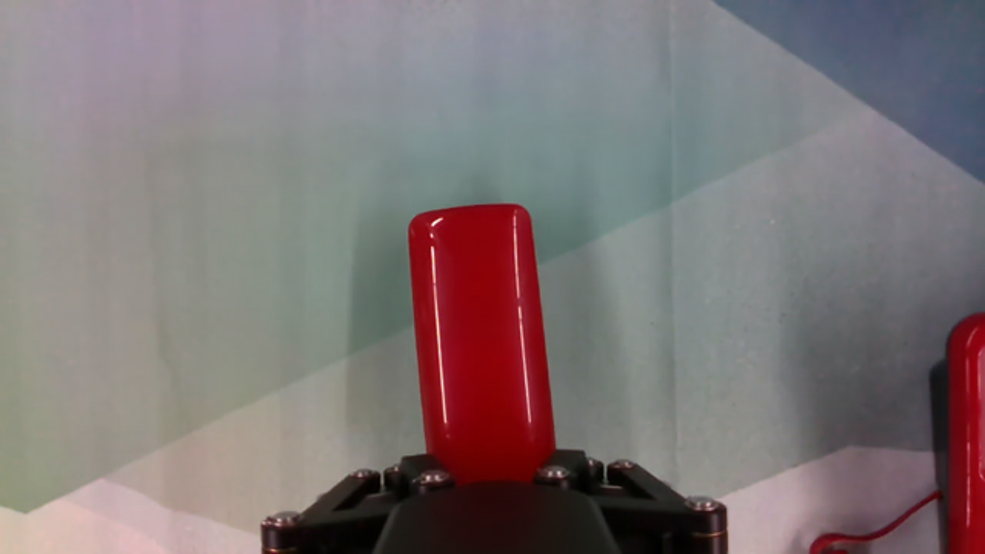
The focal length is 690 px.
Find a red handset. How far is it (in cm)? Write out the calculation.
Location: (473, 259)
Edge pixels: (418, 351), (544, 339)
Size in the image = √((544 - 418)² + (351 - 339)²) = 127 px
Real size ≈ 3.3 cm
Depth = focal length · real size / size in the image = 690 · 3.3 / 127 = 17.9 cm
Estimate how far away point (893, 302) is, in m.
0.286
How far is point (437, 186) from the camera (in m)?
0.286
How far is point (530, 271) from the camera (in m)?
0.189
